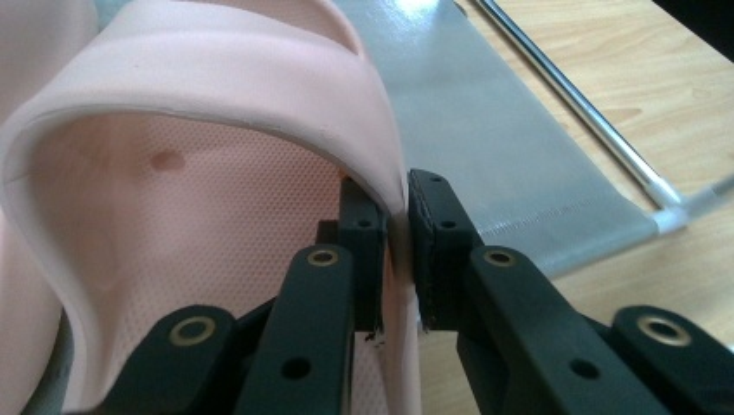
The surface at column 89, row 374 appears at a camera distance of 104 mm.
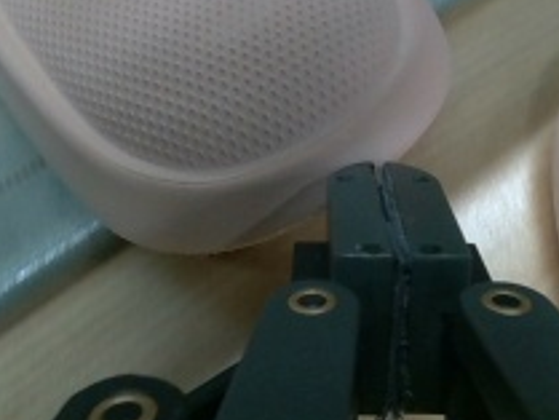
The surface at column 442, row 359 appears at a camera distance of 79 mm.
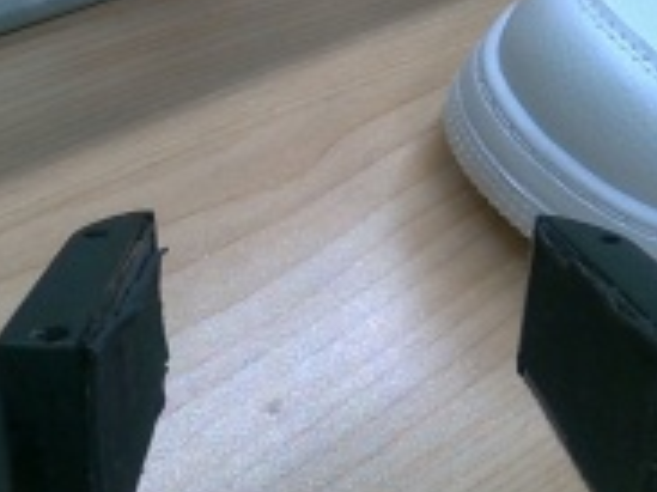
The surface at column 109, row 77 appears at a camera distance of 203 mm.
